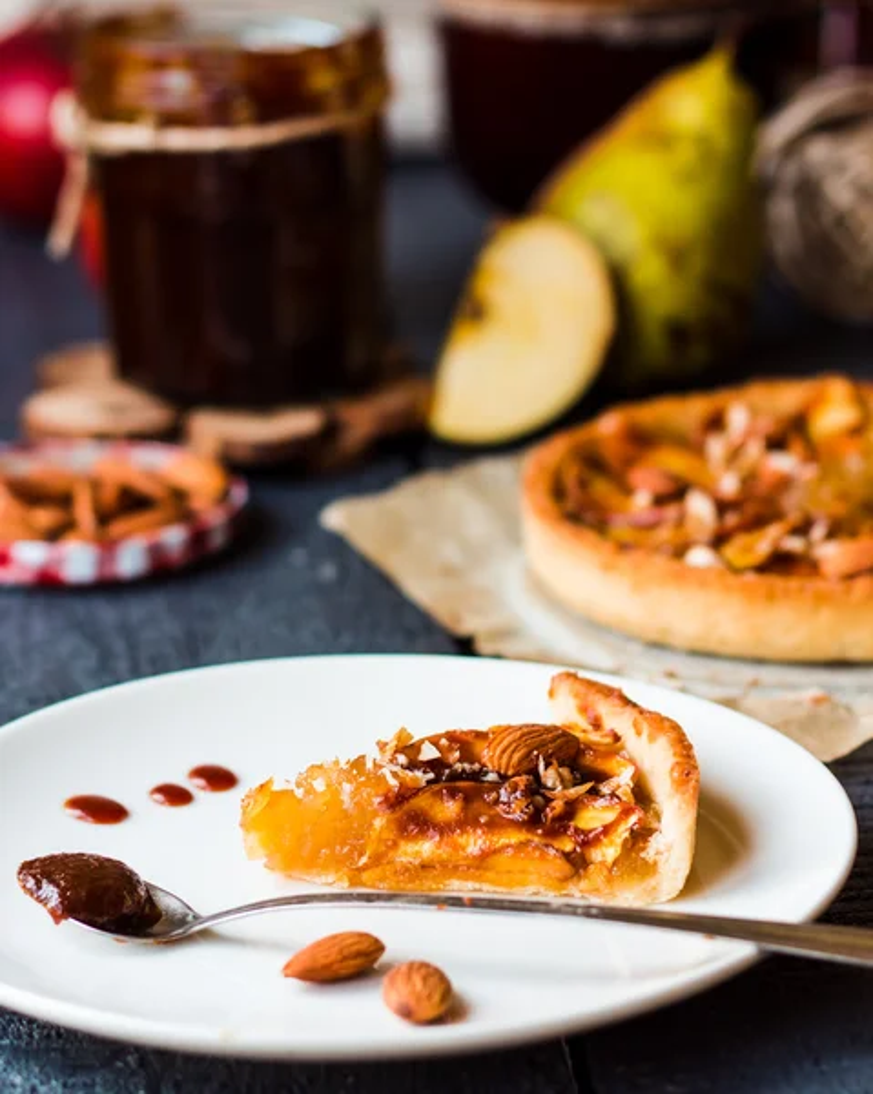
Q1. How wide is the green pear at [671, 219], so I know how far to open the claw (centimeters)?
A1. 7.2 cm

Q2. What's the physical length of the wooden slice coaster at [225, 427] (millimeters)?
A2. 125 mm

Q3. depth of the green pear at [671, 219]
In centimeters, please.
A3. 82.6 cm

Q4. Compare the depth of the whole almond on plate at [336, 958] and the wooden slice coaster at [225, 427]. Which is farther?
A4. the wooden slice coaster

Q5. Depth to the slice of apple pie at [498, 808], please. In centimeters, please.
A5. 55.5 cm

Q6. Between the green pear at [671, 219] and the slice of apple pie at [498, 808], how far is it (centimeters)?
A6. 32.2 cm

